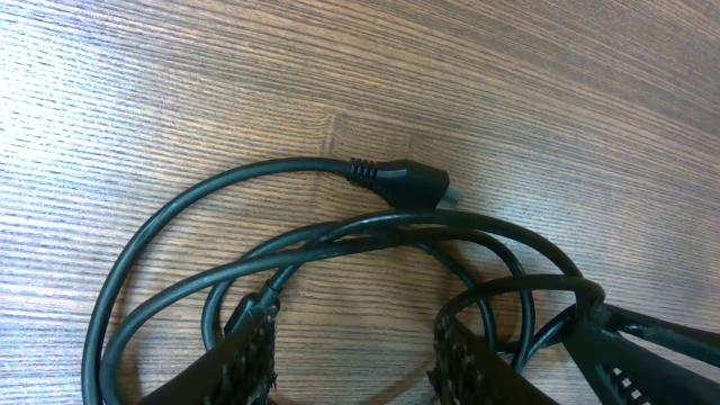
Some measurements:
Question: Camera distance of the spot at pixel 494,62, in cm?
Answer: Approximately 17.9 cm

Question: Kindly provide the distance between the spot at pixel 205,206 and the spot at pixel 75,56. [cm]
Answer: Approximately 6.7 cm

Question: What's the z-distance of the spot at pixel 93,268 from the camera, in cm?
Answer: Approximately 13.4 cm

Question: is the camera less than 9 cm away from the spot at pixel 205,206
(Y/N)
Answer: N

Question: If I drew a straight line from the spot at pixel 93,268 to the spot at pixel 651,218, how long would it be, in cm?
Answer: Approximately 29.5 cm

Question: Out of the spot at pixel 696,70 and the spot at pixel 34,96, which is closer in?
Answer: The spot at pixel 34,96

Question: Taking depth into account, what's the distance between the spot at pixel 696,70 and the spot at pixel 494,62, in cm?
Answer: Approximately 15.1 cm

